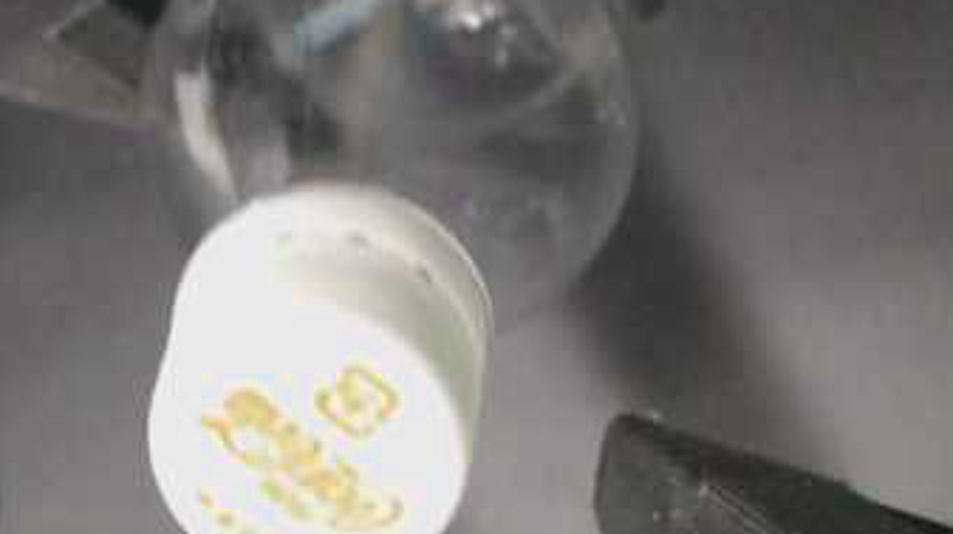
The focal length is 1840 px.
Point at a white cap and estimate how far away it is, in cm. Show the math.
Location: (312, 416)
Edge pixels: (162, 360), (477, 412)
Apparent size = √((477 - 162)² + (412 - 360)²) = 319 px
True size ≈ 3.1 cm
Distance from the camera = focal length × true size / apparent size = 1840 × 3.1 / 319 = 17.9 cm
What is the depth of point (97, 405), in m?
0.42
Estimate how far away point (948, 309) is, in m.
0.38
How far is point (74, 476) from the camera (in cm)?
43.0
